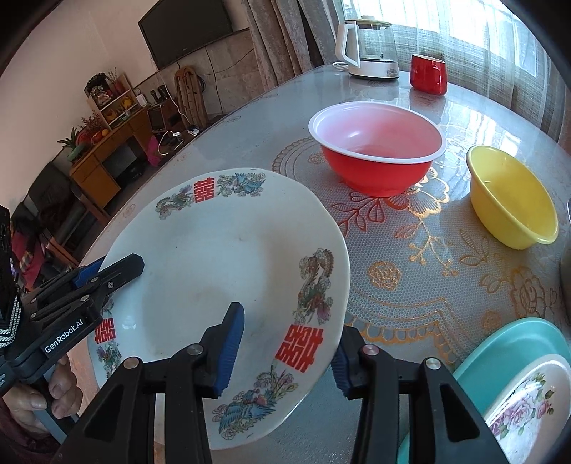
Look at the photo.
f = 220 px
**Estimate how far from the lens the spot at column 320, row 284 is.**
10.3 centimetres

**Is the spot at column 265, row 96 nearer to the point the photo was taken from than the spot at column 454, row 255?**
no

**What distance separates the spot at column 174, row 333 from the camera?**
13.5 centimetres

